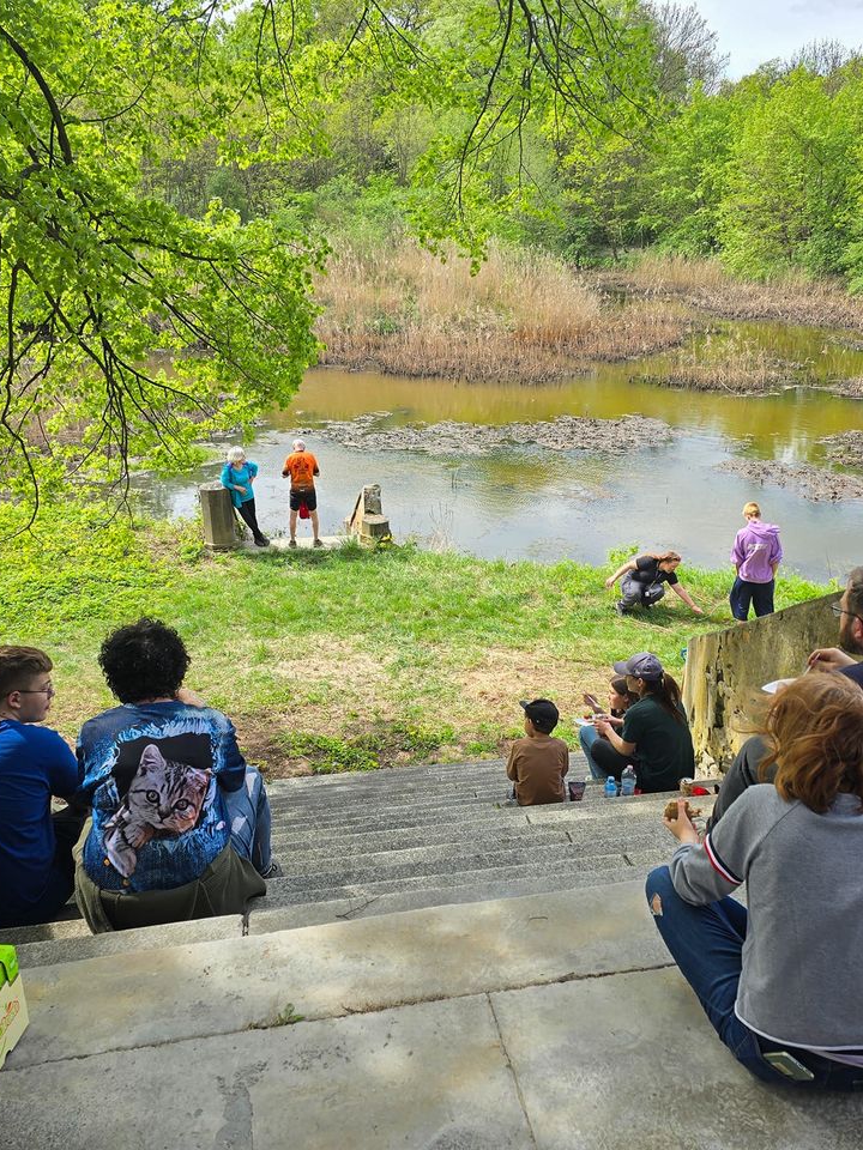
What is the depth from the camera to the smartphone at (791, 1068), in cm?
210.5
